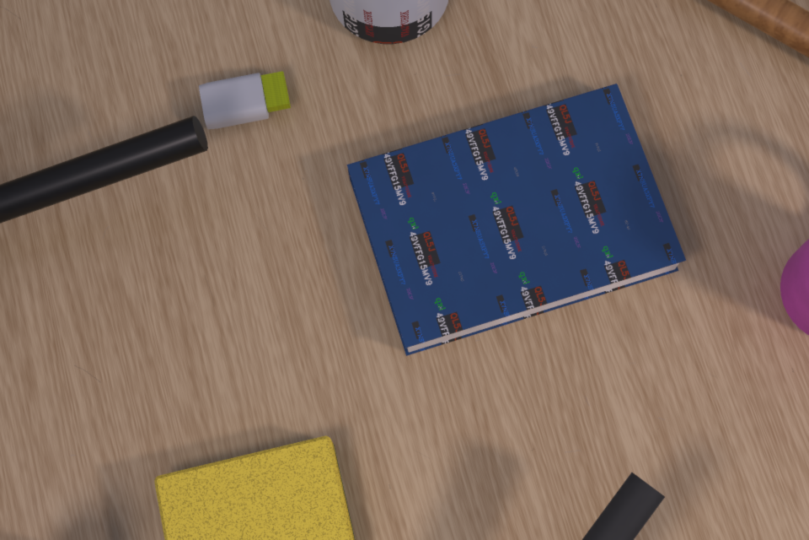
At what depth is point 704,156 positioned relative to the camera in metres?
0.795

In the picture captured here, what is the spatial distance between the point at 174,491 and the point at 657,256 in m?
0.319

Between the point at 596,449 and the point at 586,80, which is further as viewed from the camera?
the point at 586,80

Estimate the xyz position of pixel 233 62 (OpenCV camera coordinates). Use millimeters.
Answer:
(-112, -137, 818)

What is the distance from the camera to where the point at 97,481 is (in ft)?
2.450

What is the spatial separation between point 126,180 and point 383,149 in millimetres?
166

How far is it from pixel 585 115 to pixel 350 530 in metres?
0.293

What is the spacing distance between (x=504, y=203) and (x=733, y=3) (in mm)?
204

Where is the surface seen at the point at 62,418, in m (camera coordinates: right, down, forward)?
(-0.208, 0.090, 0.757)

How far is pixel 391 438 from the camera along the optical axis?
75.0 centimetres

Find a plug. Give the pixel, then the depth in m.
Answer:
[243, 99], 0.793 m

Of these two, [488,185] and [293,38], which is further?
[293,38]

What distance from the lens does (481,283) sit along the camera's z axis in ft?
2.461

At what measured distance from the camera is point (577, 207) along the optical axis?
76.2cm

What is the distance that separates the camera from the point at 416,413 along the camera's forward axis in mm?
754

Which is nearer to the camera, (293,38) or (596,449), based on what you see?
(596,449)

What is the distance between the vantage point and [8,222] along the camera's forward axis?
79.2 cm

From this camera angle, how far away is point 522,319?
2.519 feet
